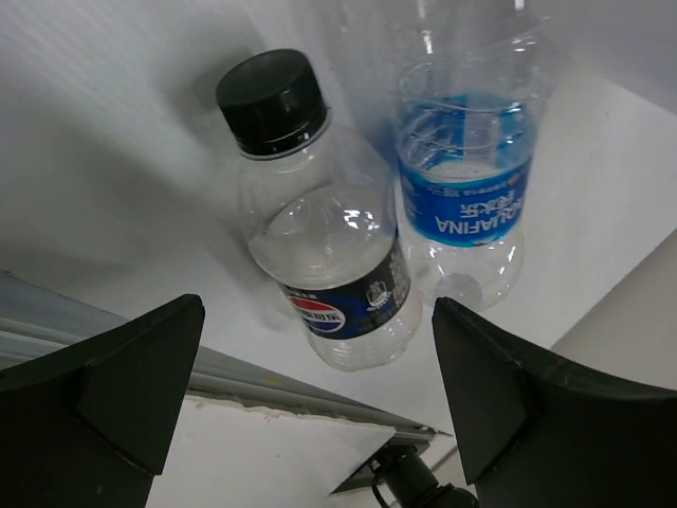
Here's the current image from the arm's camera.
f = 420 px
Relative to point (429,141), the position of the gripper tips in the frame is lower.
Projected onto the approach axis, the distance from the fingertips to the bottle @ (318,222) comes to 1.7 cm.
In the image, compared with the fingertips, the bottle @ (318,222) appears higher.
